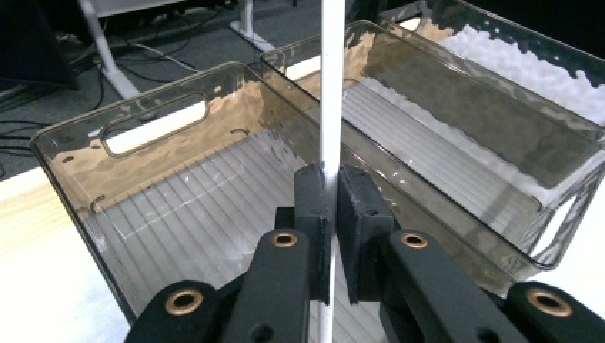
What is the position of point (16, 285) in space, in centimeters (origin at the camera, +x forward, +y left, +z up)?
(20.3, 18.9, -7.5)

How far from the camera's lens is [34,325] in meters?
0.19

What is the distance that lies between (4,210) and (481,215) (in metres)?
0.39

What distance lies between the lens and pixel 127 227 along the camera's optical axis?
0.24 m

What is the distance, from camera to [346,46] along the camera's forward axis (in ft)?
1.17

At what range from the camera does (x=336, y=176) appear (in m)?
0.11

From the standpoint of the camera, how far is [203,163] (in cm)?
28.4

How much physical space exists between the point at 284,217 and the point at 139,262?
18.3cm

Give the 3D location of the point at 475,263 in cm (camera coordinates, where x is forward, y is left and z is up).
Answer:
(17.4, -9.8, -5.2)

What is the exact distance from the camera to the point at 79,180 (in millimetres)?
227

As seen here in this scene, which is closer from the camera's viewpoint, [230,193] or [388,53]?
[230,193]

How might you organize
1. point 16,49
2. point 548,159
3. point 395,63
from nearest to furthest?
point 548,159 < point 395,63 < point 16,49

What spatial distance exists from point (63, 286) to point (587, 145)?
417 mm

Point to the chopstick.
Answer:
(331, 107)

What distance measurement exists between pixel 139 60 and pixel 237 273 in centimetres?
159.0

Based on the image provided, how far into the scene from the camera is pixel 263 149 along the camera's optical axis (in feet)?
0.99

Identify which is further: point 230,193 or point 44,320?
point 230,193

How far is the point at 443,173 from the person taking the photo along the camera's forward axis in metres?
0.31
